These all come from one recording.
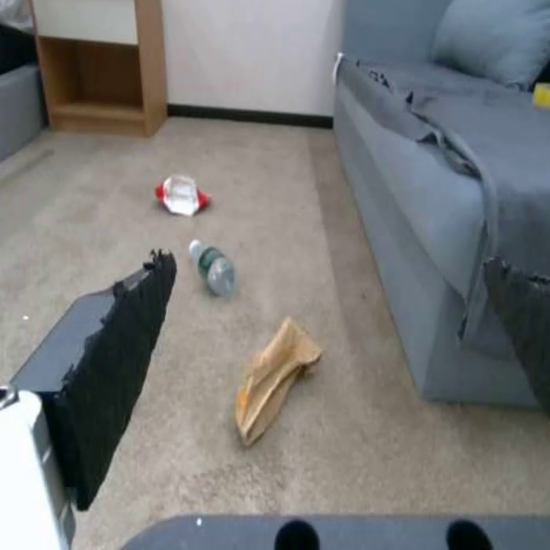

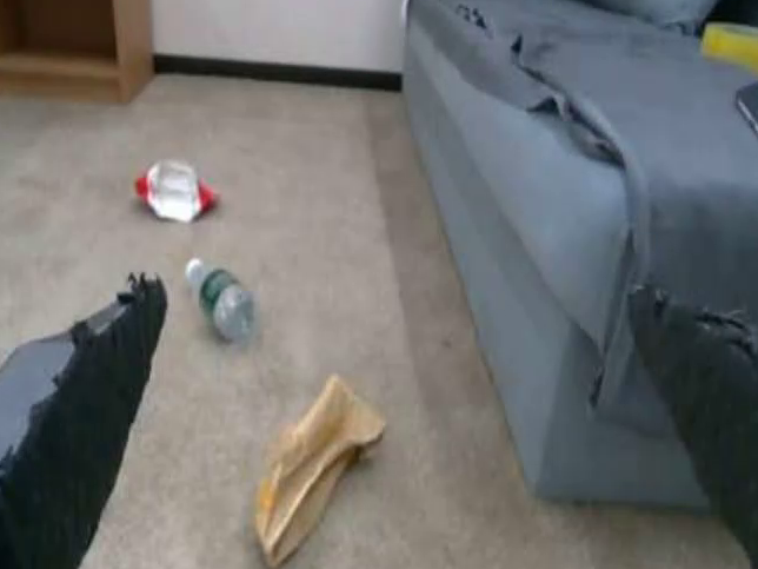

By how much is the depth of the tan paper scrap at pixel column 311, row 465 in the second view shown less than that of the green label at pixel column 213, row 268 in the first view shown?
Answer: 19.3 cm
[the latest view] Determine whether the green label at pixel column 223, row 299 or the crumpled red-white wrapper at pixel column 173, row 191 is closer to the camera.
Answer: The green label
